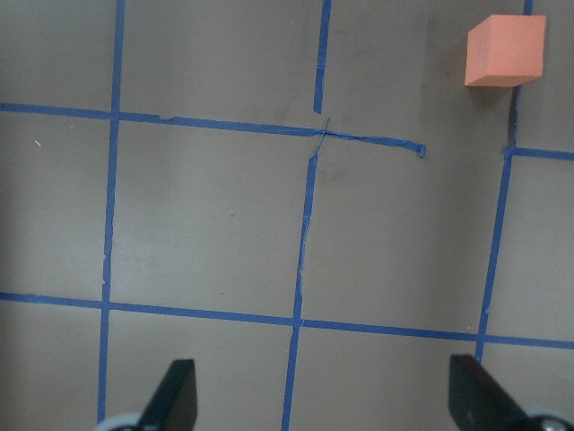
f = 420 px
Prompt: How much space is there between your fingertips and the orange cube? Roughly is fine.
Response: 0.42 meters

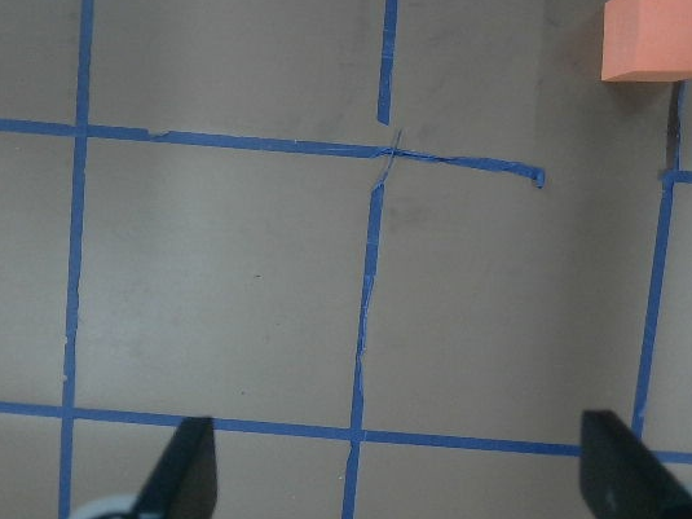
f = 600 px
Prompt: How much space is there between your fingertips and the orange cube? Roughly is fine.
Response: 0.38 meters

